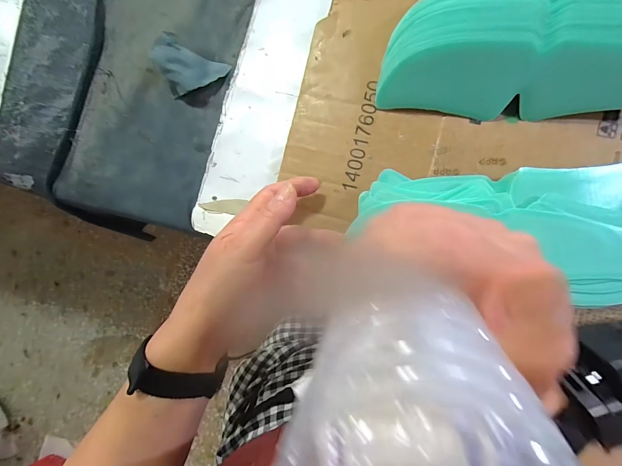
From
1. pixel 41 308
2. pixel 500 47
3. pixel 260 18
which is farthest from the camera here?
pixel 41 308

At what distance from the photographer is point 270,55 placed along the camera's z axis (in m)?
0.309

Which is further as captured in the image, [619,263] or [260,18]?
[260,18]

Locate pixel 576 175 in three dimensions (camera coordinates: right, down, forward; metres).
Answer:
(0.219, -0.047, 0.242)

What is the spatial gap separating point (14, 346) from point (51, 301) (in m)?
0.269

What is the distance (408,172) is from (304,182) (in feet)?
0.335

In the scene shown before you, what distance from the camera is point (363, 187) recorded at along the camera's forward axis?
28.3cm

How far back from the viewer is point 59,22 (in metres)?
0.319

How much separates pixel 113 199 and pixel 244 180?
0.471 ft

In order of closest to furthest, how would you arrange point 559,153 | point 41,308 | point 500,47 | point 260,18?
1. point 500,47
2. point 559,153
3. point 260,18
4. point 41,308

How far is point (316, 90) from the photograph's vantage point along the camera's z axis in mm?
291

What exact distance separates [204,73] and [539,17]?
29.5 centimetres

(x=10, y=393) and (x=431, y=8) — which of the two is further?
(x=10, y=393)

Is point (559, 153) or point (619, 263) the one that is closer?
point (619, 263)

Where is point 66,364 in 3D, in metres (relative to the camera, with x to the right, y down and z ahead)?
(-0.817, 0.441, 0.986)

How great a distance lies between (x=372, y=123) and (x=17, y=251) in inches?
56.95

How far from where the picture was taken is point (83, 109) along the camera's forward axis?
0.313 metres

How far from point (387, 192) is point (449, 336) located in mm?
189

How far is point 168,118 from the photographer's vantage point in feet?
1.023

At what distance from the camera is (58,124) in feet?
1.044

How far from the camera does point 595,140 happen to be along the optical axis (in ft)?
0.867

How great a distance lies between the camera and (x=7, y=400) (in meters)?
0.985

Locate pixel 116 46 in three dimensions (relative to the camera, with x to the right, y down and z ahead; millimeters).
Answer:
(-208, -200, 316)
